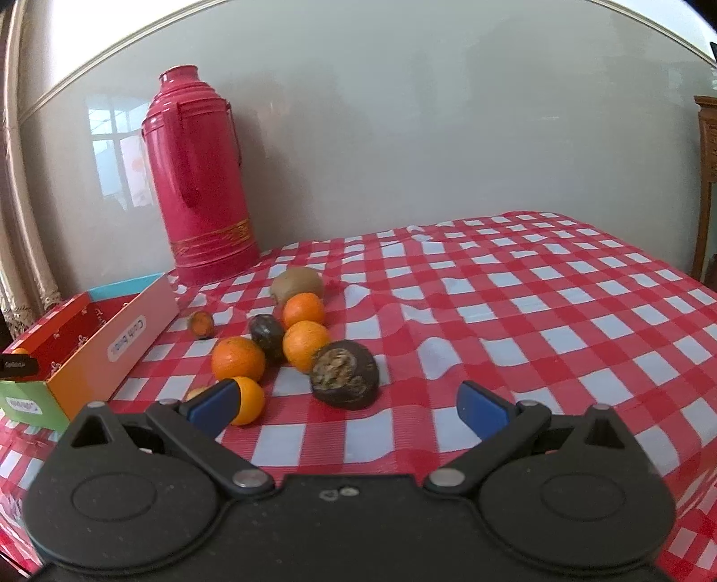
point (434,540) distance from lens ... 4.1 centimeters
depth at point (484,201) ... 58.6 centimeters
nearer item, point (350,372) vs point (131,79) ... point (350,372)
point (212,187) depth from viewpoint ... 44.3 centimeters
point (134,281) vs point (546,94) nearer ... point (134,281)
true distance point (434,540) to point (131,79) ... 81.0 centimeters
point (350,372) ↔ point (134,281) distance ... 35.6 centimeters
